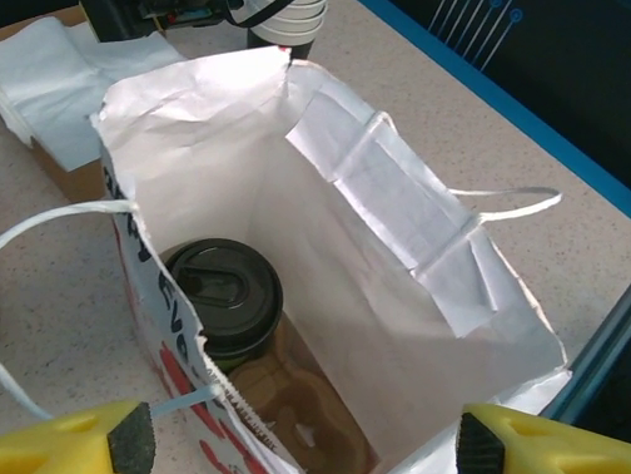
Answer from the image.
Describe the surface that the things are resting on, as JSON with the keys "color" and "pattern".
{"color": "beige-grey", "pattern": "speckled"}
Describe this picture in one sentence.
Two yellow gripper fingers are in front of an open white paper bag with string handles, which holds a black-lidded container and a brown item, on a speckled countertop.
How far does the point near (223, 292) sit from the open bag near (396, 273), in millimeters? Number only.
122
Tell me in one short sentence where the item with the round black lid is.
It is inside the open white paper bag.
